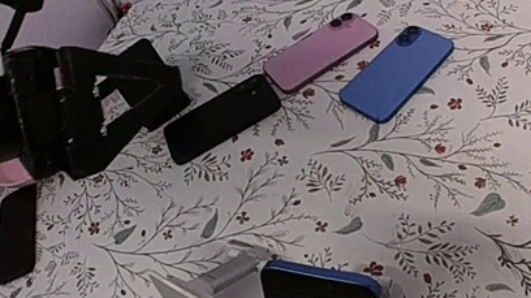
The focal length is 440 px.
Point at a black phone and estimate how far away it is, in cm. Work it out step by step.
Location: (249, 102)
Opposite edges: (169, 148), (272, 89)
Span in the image = sqrt((272 - 169)^2 + (148 - 89)^2) = 119 px
Actual span: about 14.5 cm
Depth = focal length * actual span / span in the image = 440 * 14.5 / 119 = 53.6 cm
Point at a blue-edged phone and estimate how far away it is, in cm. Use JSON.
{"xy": [413, 56], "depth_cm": 50.0}
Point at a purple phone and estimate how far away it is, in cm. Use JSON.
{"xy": [297, 64], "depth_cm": 55.5}
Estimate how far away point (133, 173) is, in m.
0.533
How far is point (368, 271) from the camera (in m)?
0.367
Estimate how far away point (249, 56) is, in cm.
60.5
